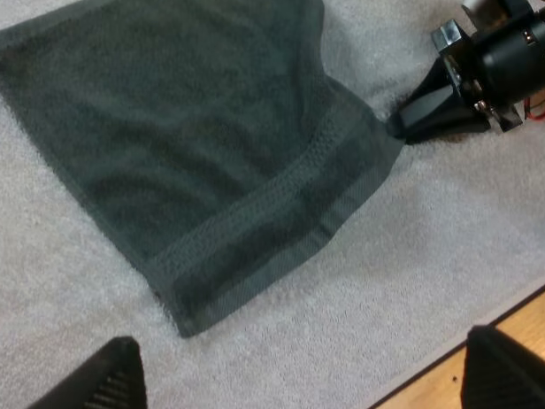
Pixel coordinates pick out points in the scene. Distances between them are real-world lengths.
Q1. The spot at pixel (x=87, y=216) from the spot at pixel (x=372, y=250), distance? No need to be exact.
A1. 0.23m

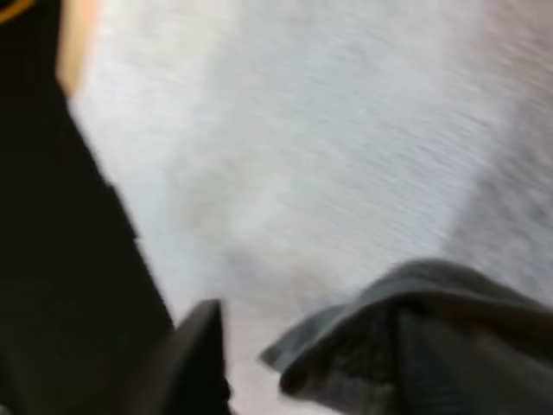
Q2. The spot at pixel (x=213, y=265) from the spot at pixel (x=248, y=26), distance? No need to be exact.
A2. 0.23m

